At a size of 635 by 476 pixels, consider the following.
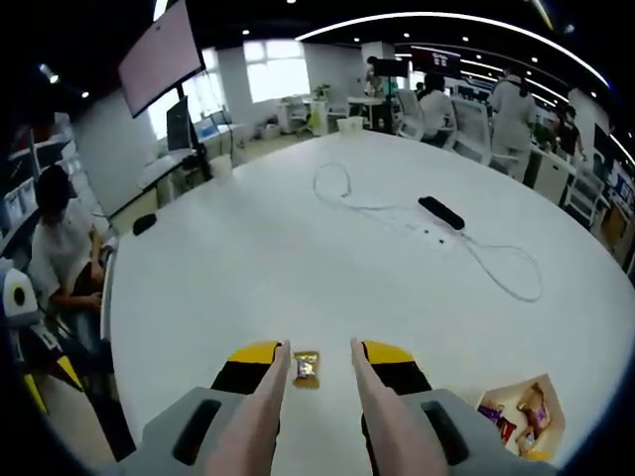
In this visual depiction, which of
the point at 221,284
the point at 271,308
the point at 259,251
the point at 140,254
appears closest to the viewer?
the point at 271,308

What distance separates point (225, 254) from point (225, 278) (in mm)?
60

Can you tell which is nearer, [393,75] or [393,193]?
[393,193]

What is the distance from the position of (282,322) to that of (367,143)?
0.76 metres

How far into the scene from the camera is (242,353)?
0.08 m

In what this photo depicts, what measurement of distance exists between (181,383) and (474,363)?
1.212 ft

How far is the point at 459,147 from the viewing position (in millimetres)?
1297

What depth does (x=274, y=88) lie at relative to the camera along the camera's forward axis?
12.391ft

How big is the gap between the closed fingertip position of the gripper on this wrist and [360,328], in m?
0.12

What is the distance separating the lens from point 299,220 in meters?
0.41

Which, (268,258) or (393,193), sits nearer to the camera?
(268,258)

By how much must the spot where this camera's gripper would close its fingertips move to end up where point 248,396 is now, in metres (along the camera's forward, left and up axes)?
(-0.076, 0.034, 0.008)

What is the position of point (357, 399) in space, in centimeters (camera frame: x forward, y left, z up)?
(17.4, -3.8, -15.9)

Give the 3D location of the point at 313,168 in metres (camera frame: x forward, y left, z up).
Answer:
(0.605, 0.024, 0.236)

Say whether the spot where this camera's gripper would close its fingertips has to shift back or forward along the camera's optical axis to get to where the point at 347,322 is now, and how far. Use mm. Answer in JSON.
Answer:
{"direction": "forward", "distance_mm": 116}

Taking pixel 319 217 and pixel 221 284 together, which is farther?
pixel 319 217

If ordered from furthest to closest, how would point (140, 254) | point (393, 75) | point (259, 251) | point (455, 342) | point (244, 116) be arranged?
point (244, 116) > point (393, 75) > point (140, 254) > point (259, 251) > point (455, 342)

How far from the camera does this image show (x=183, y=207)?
54.2 cm

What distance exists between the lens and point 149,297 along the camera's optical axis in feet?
0.97

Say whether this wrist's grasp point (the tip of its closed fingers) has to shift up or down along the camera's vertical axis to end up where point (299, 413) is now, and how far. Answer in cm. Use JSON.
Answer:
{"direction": "down", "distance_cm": 11.9}

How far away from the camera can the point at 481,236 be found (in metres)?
0.32

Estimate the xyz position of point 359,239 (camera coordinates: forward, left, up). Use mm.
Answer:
(352, -66, 11)

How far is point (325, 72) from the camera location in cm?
402.3

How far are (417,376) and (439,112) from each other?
2.05 meters

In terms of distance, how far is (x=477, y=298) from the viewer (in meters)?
0.23

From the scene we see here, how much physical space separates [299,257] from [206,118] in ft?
15.37

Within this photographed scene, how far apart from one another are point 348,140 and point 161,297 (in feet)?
2.82
